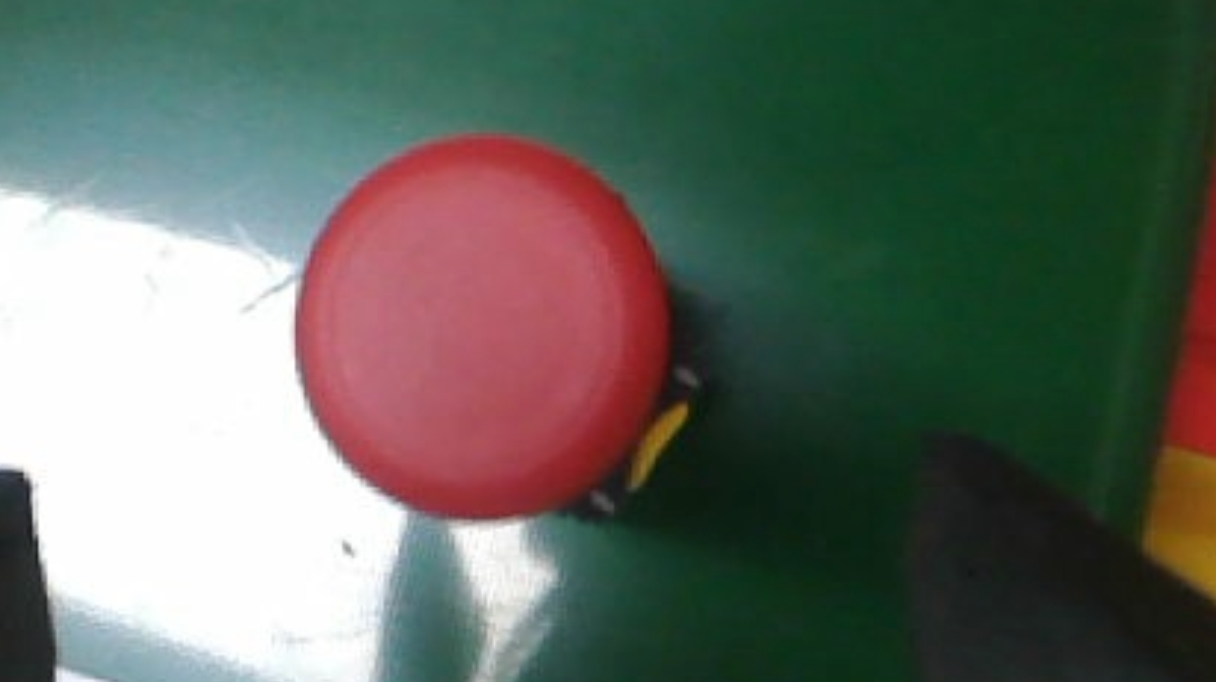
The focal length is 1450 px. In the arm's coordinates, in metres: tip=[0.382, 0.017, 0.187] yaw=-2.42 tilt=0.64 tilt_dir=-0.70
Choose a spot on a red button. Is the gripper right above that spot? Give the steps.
Red button: pixel (482, 314)
Spot straight below the gripper: (572, 570)
Gap right in the picture ≈ -0.001 m
Gap up in the picture ≈ 0.021 m
Picture right, in the arm's axes = (cos(yaw), sin(yaw)) = (cos(-2.42), sin(-2.42)) = (-0.751, -0.661)
Picture up, in the arm's axes = (-sin(yaw), cos(yaw)) = (0.661, -0.751)
Move = gap right × picture right + gap up × picture up = -0.001 × (-0.751, -0.661) + 0.021 × (0.661, -0.751) = (0.015, -0.015) m
New position = tip + move = (0.382, 0.017) + (0.015, -0.015) = (0.397, 0.002) m
Length of the move = √(0.015² + (-0.015)²) = 0.021 m
Lined up (within 0.02 m)? 0.021 ≥ 0.02, so no
